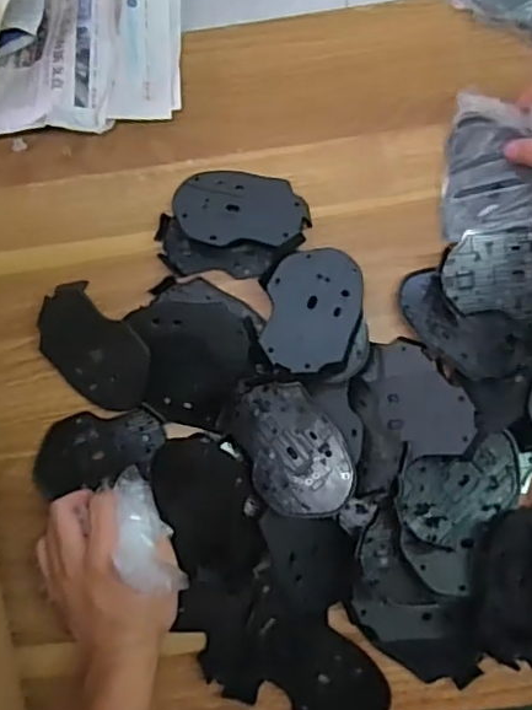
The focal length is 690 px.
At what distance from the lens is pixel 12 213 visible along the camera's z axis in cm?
60.2

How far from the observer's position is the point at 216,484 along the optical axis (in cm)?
57.4

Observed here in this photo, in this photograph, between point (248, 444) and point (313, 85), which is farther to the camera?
point (313, 85)

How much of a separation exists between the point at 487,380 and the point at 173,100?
359mm

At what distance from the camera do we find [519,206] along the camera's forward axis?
1.882 feet

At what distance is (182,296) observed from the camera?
58.9 cm

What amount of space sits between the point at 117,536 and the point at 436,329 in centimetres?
30.4

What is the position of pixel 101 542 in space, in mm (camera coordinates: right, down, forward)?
(-126, 143, 523)

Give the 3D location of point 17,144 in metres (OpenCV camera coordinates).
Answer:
(-0.222, -0.189, 0.606)

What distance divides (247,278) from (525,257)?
229 mm

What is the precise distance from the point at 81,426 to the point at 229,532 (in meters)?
0.155

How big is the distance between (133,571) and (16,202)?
33.7 centimetres

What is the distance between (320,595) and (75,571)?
198 millimetres

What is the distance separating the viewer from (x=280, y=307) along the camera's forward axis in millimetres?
553

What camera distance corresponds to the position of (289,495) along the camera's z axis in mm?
531

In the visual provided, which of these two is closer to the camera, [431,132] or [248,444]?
[248,444]

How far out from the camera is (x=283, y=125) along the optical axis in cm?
60.3

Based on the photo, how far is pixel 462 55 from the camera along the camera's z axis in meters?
0.605

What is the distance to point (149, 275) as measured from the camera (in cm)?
59.0

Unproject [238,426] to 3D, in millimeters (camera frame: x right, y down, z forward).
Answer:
(-22, 57, 548)
